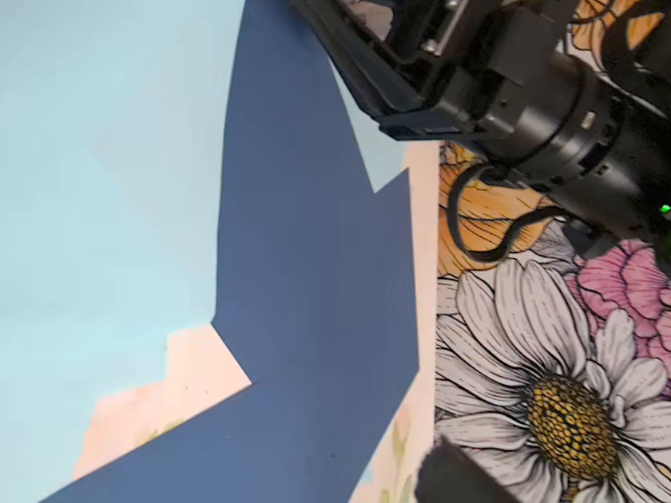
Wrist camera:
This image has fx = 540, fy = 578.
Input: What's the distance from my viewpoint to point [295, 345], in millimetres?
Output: 370mm from the camera.
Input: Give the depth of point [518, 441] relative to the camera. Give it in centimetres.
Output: I'd estimate 76.5cm.
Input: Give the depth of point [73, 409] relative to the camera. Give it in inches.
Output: That's 7.7in.
